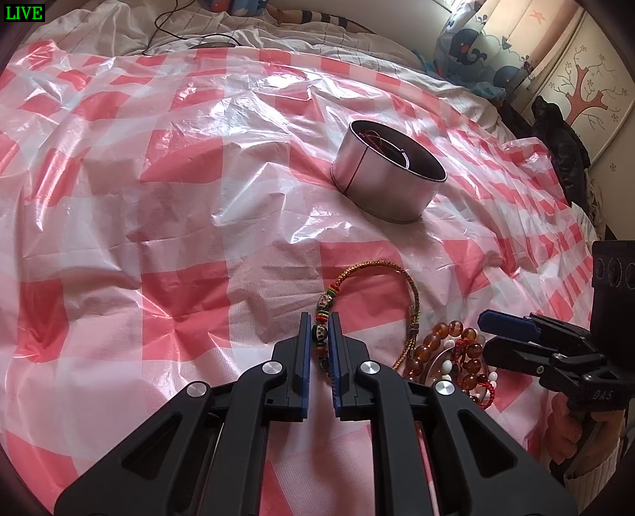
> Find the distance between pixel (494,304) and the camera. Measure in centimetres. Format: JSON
{"result_cm": 18.3}
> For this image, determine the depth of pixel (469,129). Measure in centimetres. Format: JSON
{"result_cm": 50.0}
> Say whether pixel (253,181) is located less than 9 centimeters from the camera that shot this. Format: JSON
{"result": false}
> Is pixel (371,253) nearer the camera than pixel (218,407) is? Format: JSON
{"result": false}
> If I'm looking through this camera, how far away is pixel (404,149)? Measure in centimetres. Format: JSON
{"result_cm": 22.6}
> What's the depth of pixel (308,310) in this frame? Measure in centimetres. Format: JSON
{"result_cm": 13.0}
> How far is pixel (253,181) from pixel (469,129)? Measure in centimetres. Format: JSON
{"result_cm": 64.9}
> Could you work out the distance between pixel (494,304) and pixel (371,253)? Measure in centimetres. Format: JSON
{"result_cm": 14.2}
